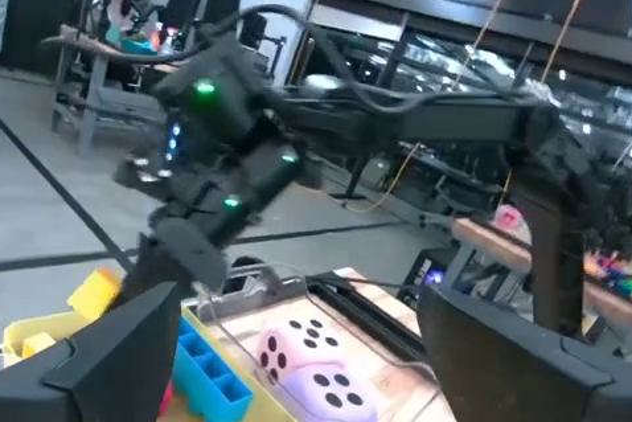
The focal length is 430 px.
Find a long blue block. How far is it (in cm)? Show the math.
Location: (205, 379)
Opposite edges: (184, 393), (221, 359)
Apparent size = sqrt((221 - 184)^2 + (393 - 359)^2) = 50 px
Actual size ≈ 4.9 cm
Distance = focal length * actual size / apparent size = 430 * 4.9 / 50 = 42.1 cm
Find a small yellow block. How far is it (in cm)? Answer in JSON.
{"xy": [97, 291], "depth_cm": 36.5}
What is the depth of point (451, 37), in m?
4.466
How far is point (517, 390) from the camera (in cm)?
7.1
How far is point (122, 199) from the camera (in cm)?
295.0
